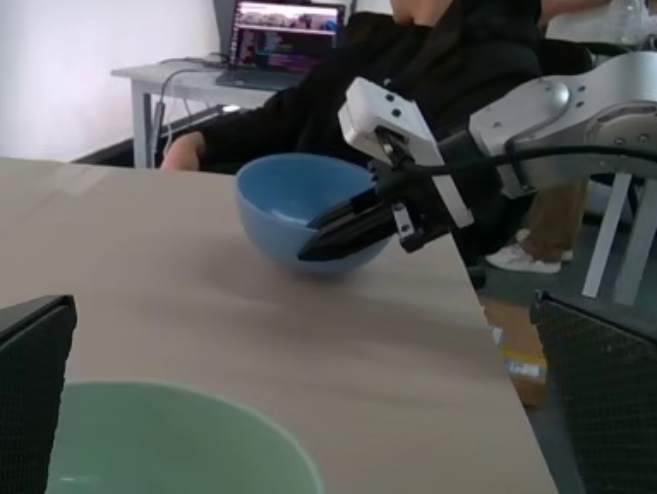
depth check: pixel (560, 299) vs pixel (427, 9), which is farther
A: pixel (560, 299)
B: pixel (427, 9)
B
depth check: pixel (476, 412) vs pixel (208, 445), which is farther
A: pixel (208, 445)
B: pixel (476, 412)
B
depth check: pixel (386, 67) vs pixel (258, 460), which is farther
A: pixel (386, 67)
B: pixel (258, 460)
A
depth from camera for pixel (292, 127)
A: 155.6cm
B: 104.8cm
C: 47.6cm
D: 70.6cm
B
